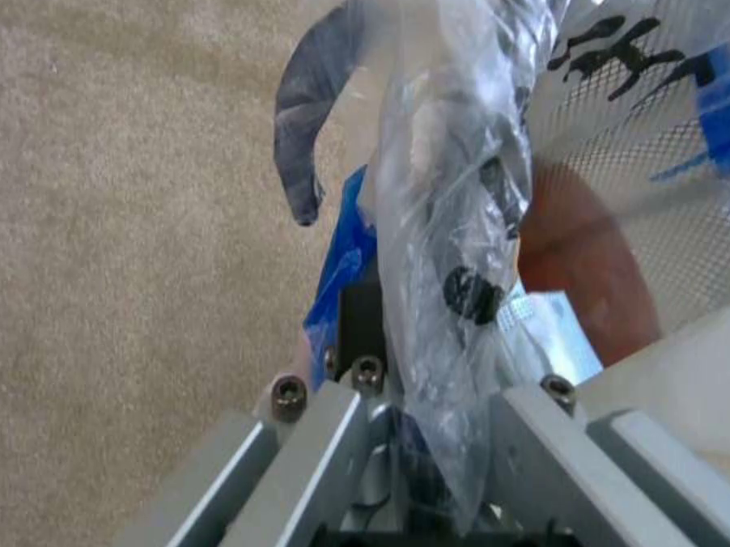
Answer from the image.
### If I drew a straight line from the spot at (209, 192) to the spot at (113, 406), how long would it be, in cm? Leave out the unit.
20.7

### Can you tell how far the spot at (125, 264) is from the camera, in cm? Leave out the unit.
40.9

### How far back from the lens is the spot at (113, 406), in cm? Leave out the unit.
36.7

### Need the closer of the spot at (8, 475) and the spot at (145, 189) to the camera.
spot at (8, 475)

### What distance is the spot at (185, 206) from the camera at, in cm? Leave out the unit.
45.7

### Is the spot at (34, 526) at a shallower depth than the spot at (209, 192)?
Yes

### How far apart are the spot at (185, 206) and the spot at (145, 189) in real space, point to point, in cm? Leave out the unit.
4.5

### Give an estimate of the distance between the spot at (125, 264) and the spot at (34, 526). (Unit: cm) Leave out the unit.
18.9

